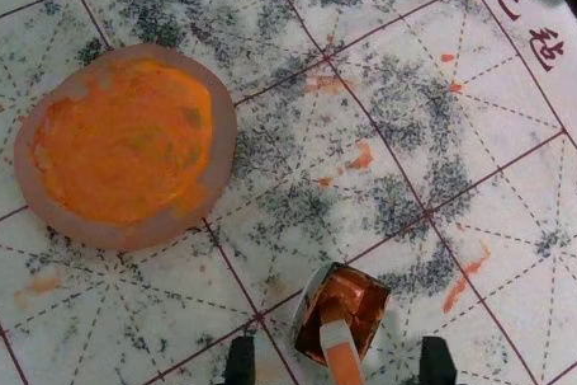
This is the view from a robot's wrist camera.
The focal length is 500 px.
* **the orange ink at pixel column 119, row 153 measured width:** 7.9 centimeters
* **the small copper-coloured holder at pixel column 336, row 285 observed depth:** 19.4 centimeters
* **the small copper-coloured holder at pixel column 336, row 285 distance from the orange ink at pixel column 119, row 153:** 11.9 centimeters
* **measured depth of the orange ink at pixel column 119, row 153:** 23.2 centimeters
